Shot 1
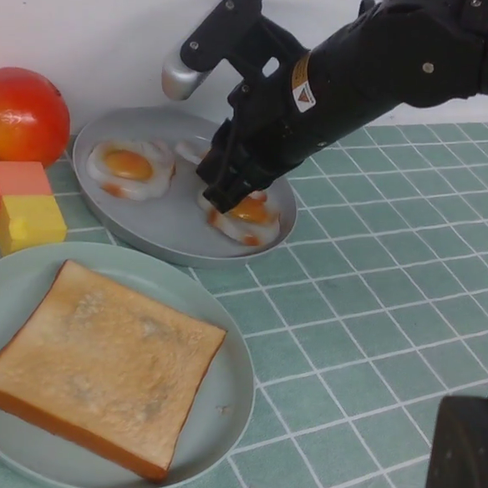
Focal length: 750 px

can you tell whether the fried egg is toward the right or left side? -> left
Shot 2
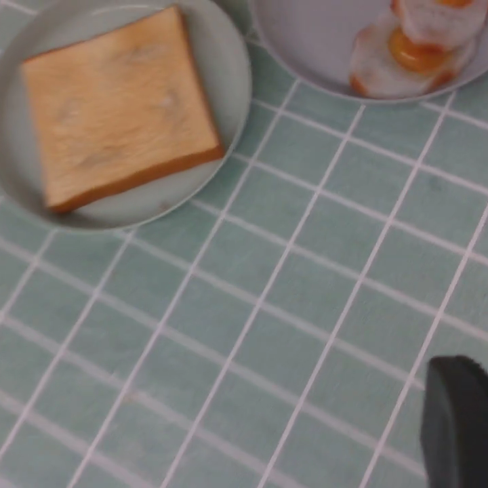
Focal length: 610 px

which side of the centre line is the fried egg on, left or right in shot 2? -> right
